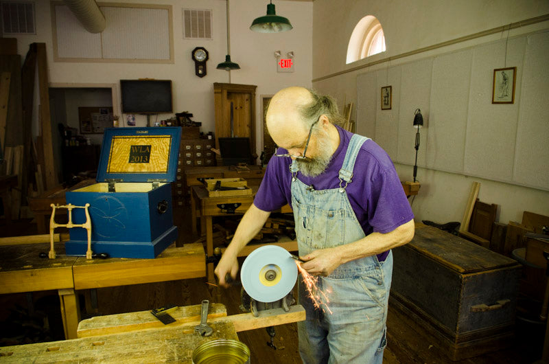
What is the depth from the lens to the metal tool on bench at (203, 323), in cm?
131.9
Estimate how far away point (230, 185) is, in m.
3.73
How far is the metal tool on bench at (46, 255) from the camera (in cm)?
191.3
